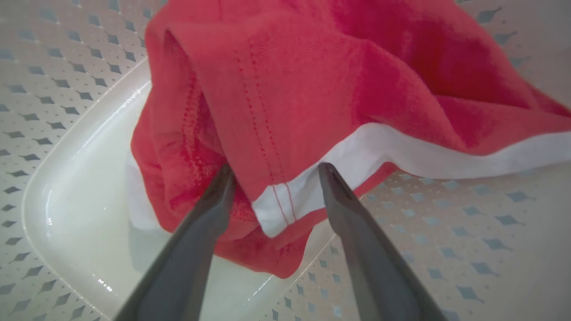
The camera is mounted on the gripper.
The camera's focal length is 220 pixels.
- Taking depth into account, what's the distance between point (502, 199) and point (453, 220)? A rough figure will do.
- 21 millimeters
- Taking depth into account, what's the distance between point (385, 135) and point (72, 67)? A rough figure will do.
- 187 millimeters
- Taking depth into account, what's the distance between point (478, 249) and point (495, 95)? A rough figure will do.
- 67 millimeters
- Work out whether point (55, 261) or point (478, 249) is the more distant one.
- Point (55, 261)
